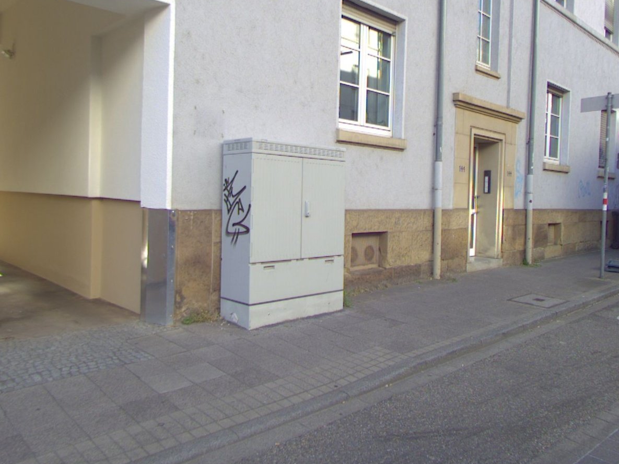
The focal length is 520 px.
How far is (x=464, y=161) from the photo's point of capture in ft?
29.4

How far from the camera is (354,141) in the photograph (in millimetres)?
6929

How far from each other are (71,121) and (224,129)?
7.82 ft

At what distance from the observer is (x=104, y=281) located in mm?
6300

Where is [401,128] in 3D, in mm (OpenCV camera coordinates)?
(1376, -1500, 7720)

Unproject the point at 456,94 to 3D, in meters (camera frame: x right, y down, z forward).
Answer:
(2.45, -2.22, 8.62)

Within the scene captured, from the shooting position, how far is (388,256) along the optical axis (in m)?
7.65

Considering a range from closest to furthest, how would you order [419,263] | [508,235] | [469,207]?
1. [419,263]
2. [469,207]
3. [508,235]

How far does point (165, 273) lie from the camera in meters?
5.14

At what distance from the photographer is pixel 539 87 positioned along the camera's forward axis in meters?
11.0

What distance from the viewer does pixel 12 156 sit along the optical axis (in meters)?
8.31

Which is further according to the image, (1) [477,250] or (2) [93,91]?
(1) [477,250]

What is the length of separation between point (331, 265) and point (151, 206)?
2082mm

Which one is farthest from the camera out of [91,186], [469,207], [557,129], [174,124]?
[557,129]

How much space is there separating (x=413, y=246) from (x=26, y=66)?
651 centimetres

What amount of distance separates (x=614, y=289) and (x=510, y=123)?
3516mm

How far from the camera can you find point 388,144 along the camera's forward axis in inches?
291

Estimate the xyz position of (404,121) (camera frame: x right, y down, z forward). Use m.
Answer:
(1.42, -1.58, 7.69)

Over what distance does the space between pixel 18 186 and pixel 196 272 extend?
15.1ft

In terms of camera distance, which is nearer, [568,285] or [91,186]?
[91,186]

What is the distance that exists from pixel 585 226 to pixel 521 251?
3.83m

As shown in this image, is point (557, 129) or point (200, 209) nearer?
point (200, 209)

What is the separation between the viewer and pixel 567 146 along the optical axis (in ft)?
41.1
